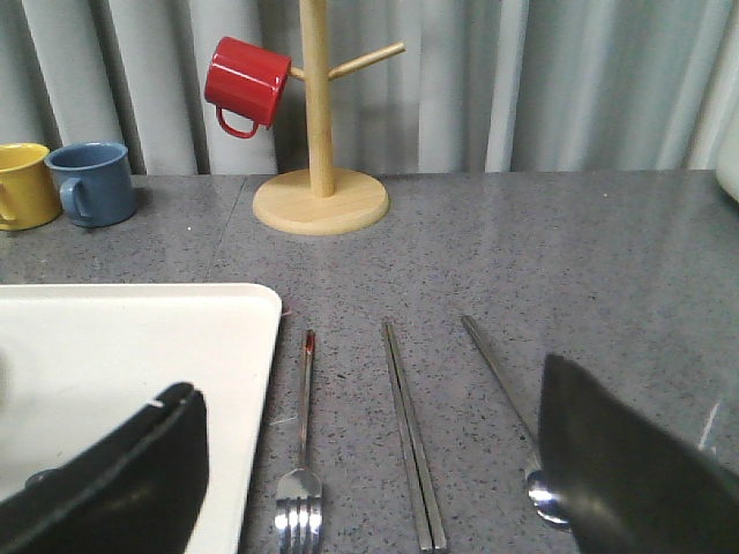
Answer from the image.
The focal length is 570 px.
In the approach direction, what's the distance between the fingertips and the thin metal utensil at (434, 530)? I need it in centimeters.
13.5 centimetres.
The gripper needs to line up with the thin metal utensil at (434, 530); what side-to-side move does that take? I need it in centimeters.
3.2 centimetres right.
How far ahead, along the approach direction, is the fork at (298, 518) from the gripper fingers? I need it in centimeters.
13.8 centimetres.
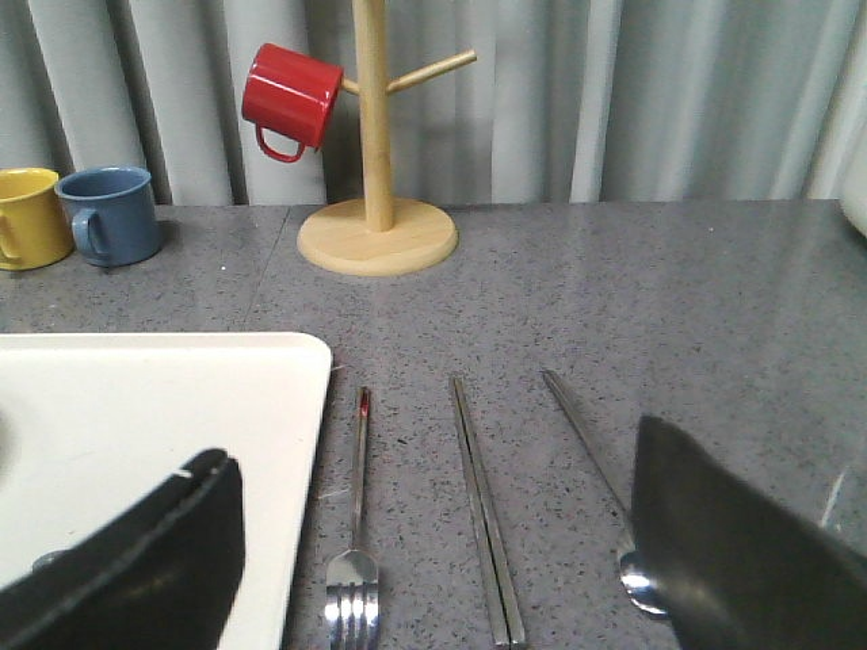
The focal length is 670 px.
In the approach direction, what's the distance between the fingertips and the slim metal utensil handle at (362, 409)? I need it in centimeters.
27.3 centimetres.
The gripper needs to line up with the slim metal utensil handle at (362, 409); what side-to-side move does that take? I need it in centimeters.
4.7 centimetres left.
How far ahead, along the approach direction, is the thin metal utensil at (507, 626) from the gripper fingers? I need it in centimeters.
13.3 centimetres.
